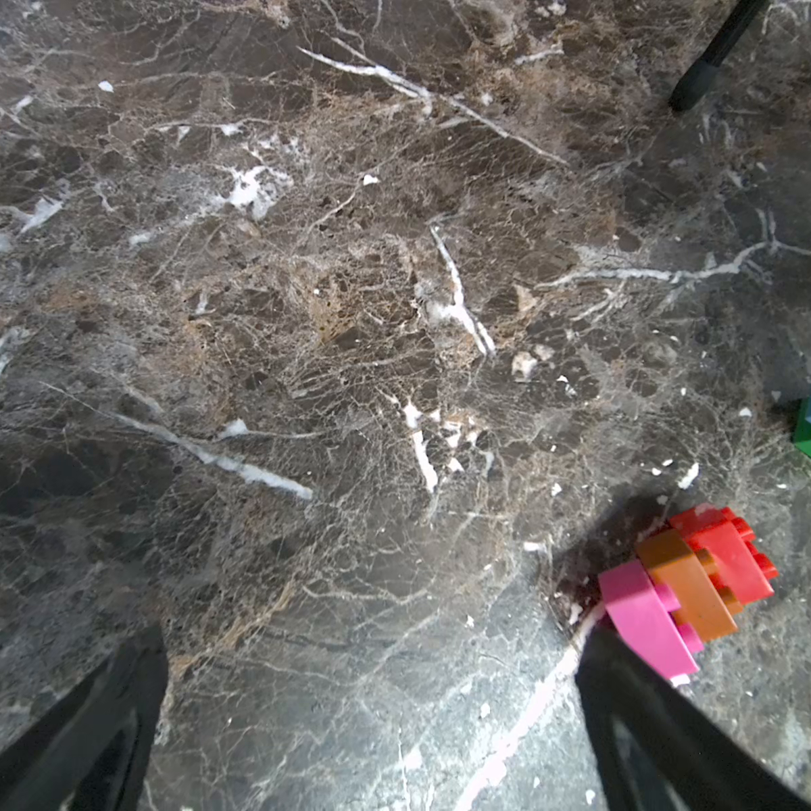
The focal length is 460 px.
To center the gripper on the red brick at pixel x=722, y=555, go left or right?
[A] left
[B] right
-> B
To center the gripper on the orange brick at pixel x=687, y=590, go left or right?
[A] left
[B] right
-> B
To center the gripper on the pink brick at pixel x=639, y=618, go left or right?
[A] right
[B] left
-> A
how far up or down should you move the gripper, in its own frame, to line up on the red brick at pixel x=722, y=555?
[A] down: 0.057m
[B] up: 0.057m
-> A
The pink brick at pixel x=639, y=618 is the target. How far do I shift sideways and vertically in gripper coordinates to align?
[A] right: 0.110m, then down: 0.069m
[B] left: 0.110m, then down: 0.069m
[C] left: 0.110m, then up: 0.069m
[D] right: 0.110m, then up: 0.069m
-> A
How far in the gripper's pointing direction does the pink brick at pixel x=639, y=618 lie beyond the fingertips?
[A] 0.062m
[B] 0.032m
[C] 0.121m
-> A
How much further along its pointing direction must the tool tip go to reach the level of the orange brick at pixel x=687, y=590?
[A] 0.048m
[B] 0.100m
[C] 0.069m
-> C
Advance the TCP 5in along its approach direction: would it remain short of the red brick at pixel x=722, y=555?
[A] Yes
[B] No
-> B
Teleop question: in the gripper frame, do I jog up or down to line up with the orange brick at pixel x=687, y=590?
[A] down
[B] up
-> A
